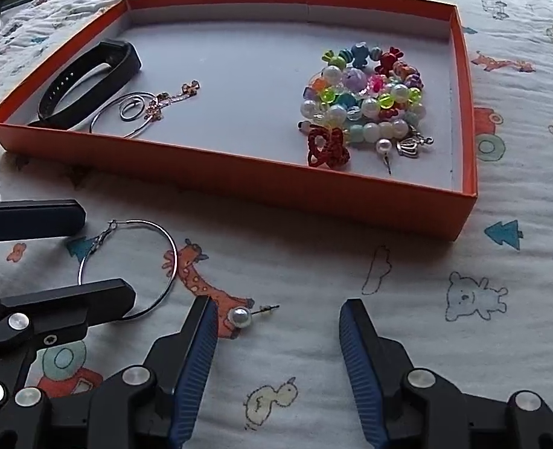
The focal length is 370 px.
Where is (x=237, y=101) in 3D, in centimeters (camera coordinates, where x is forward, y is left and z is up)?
(20.8, 2.3, 7.2)

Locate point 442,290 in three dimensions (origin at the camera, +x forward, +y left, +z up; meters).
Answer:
(0.129, -0.063, -0.026)

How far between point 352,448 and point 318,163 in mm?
118

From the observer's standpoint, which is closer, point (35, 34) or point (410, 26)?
point (410, 26)

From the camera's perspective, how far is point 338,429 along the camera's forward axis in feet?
0.348

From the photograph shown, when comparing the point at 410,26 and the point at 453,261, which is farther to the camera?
the point at 410,26

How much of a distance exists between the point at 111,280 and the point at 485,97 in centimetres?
22.3

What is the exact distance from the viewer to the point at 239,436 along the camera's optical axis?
0.354 ft

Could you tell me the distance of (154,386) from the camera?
7.5cm

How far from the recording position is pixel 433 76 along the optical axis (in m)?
0.205

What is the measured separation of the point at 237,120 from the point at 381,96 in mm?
79

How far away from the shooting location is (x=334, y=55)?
0.227 meters

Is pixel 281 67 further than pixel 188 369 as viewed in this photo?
Yes

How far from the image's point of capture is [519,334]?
113 mm

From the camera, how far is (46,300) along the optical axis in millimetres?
104

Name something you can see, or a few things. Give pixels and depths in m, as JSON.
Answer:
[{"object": "pearl stud earring", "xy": [240, 317], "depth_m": 0.129}]

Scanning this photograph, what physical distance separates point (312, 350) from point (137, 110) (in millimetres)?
180

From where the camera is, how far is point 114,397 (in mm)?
69
